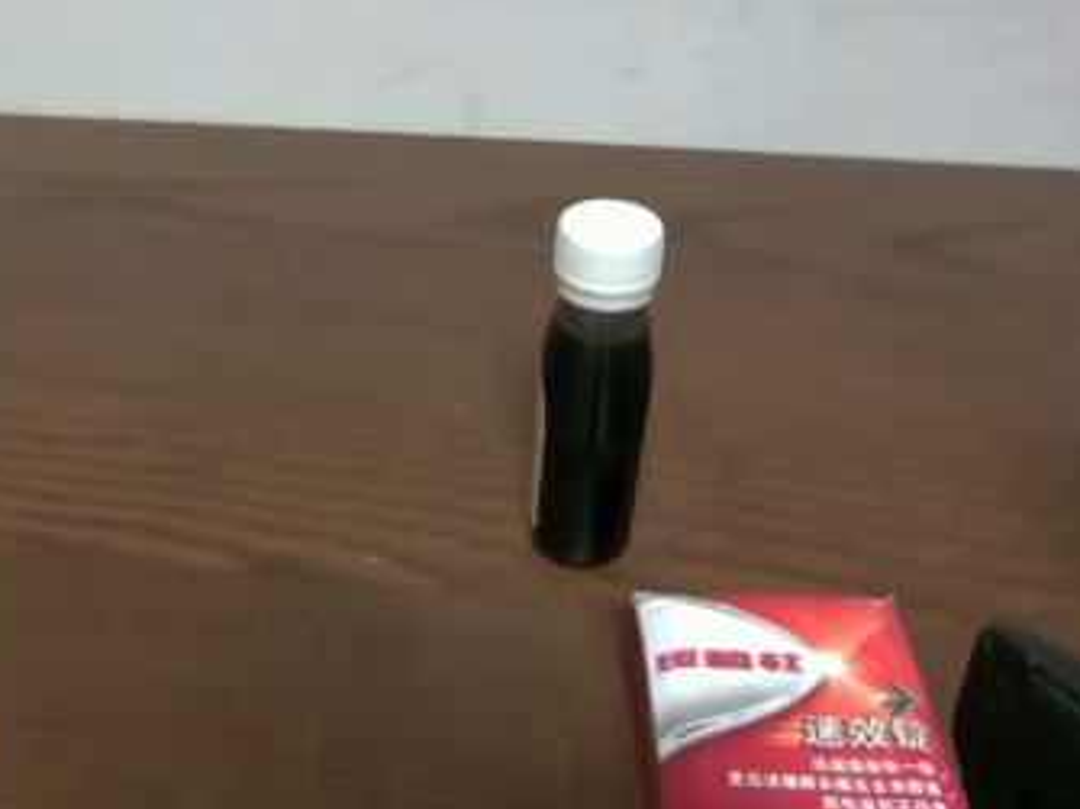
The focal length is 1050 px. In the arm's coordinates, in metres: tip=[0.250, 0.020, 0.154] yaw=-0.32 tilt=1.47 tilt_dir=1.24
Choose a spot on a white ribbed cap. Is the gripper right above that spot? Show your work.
White ribbed cap: at (610, 233)
Going straight down, the gripper lands: below the picture
Offset right in the picture ≈ 0.050 m
Offset up in the picture ≈ 0.192 m
Picture right, in the arm's axes = (cos(yaw), sin(yaw)) = (cos(-0.32), sin(-0.32)) = (0.949, -0.315)
Picture up, in the arm's axes = (-sin(yaw), cos(yaw)) = (0.315, 0.949)
Move = offset right × picture right + offset up × picture up = 0.050 × (0.949, -0.315) + 0.192 × (0.315, 0.949) = (0.108, 0.166) m
New position = tip + move = (0.250, 0.020) + (0.108, 0.166) = (0.358, 0.186) m
Length of the move = √(0.108² + 0.166²) = 0.198 m
Lined up (within 0.02 m)? 0.198 ≥ 0.02, so no
